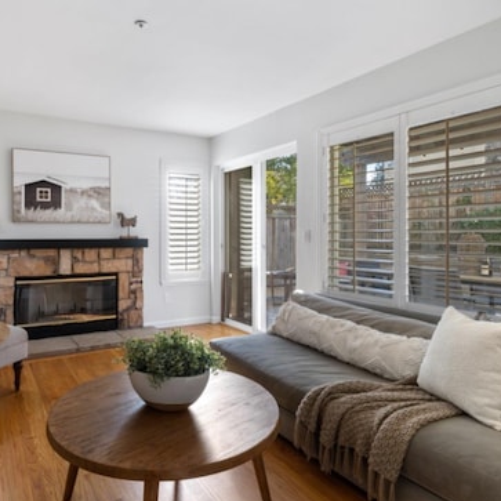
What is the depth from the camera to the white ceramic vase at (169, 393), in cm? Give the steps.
Opposite edges: (128, 378), (210, 379)
Real size across the view ≈ 31.8 cm
Apparent size = √((210 - 128)² + (379 - 378)²) = 82 px
Focal length ≈ 460 px
Depth = focal length × real size / apparent size = 460 × 31.8 / 82 = 178.4 cm
